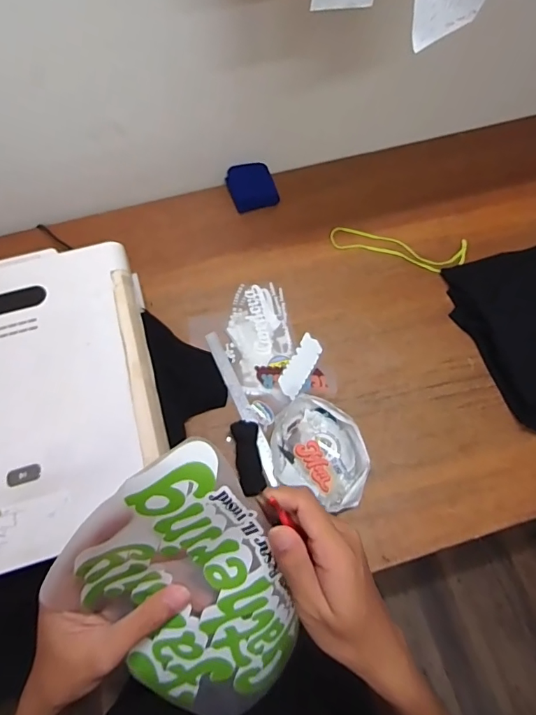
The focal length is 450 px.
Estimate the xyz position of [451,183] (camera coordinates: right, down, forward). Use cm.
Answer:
(46.1, -44.1, 112.6)

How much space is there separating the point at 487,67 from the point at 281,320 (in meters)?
0.805

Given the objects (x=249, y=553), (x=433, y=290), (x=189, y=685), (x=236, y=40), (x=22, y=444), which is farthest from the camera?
(x=433, y=290)

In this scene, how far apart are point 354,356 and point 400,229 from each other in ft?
1.193

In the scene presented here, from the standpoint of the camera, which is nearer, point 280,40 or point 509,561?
point 280,40

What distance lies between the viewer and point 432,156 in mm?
1144

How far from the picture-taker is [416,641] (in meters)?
1.455

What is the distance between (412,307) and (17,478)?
0.816m

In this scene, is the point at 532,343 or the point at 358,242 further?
the point at 358,242

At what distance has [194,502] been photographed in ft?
0.895

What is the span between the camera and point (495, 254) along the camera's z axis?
1.027 m

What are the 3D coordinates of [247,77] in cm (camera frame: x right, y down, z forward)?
(-4.4, -60.6, 92.7)

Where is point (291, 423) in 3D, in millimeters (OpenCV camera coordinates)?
(44, 123, 858)

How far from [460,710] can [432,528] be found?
3.216 feet

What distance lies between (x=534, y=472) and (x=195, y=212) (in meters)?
0.906

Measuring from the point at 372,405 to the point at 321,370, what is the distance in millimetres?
118

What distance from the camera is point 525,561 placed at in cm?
155.3

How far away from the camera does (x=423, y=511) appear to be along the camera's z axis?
0.832 meters

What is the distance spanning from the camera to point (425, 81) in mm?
1013

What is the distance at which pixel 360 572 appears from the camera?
307 mm

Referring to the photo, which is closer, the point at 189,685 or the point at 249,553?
the point at 249,553

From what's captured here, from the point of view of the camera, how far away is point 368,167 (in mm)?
1127

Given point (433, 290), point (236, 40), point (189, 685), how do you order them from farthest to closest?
1. point (433, 290)
2. point (236, 40)
3. point (189, 685)
